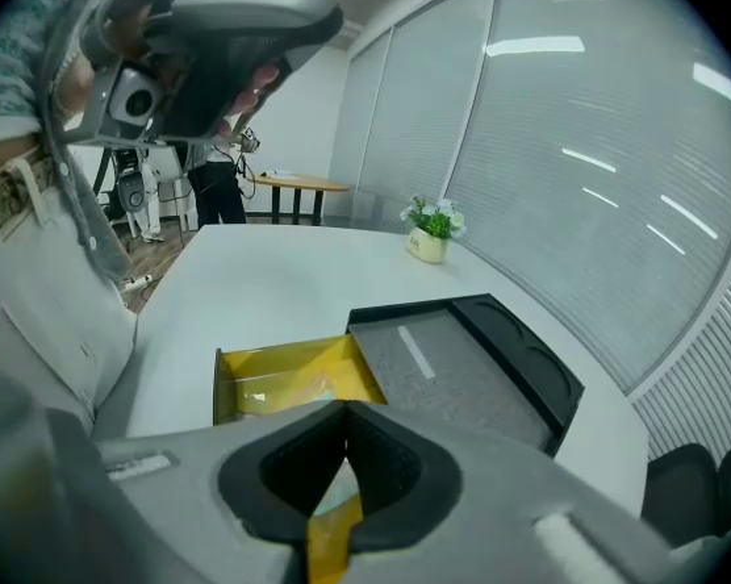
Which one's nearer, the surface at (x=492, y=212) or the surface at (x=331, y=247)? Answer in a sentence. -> It looks like the surface at (x=331, y=247) is nearer.
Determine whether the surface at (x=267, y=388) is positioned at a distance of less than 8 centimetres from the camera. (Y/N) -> N
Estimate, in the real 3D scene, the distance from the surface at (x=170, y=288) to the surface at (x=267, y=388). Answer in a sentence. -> It's about 25.6 centimetres.
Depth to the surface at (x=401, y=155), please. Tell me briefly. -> Depth: 124.9 centimetres.
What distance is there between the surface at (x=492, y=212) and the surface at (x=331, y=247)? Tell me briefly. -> 72.8 centimetres
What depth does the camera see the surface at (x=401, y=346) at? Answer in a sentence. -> It's 18.7 centimetres away.
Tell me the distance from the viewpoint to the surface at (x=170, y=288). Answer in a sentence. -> Its depth is about 24.0 centimetres.
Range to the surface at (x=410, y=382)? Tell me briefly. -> Roughly 15.5 centimetres from the viewpoint.
